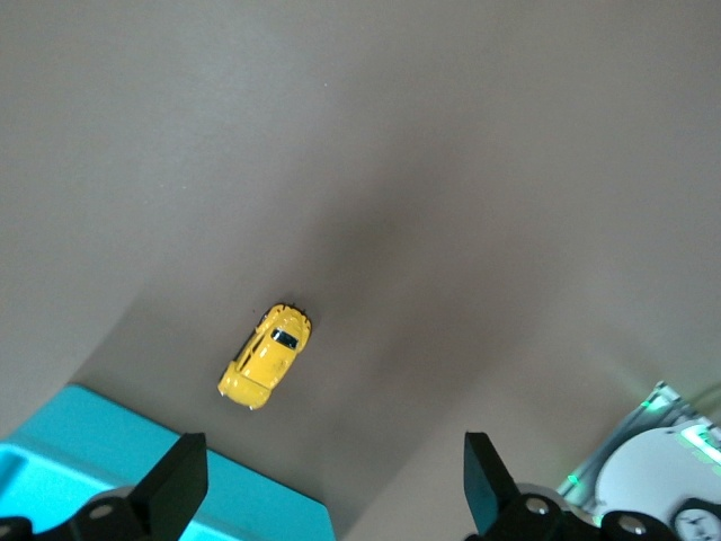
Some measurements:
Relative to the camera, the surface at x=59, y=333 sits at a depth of 38.2 cm.
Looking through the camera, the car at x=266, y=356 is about 38.8 cm away.
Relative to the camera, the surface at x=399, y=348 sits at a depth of 45.2 cm.
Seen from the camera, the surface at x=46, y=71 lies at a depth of 32.6 cm.
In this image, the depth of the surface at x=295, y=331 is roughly 39.5 cm.
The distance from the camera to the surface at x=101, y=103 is 33.8 cm.
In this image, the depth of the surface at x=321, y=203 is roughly 39.4 cm.
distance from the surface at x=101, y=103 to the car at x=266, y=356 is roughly 24.3 cm
